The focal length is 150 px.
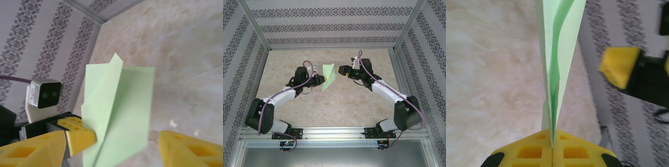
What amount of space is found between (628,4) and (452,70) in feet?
2.207

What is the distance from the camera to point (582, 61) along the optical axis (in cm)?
64.3

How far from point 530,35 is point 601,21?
436 millimetres

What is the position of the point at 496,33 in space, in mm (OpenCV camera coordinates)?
(-113, -94, 281)

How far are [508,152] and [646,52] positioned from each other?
686 millimetres

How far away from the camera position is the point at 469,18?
23.8cm

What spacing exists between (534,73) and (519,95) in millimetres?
72

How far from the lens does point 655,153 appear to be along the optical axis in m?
0.659

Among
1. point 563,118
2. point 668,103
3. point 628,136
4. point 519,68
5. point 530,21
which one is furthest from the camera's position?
point 628,136

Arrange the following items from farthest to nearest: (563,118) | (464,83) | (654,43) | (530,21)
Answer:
(654,43)
(563,118)
(530,21)
(464,83)

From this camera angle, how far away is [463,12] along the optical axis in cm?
23.2

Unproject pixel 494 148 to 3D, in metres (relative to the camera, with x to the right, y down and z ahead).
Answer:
(-0.099, 0.101, 0.237)

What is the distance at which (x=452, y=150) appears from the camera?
188mm

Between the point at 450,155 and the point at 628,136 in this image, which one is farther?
the point at 628,136

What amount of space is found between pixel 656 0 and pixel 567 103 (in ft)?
1.696

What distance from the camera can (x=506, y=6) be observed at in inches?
12.38

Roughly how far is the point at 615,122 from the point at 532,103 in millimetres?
524

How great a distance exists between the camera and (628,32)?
638 mm

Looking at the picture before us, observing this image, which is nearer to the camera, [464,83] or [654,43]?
[464,83]

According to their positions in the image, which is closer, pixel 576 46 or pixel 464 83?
pixel 464 83

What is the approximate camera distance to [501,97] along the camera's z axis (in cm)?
26.6

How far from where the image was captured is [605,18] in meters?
0.672

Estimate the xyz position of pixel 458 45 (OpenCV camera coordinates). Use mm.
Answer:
(-145, -56, 217)
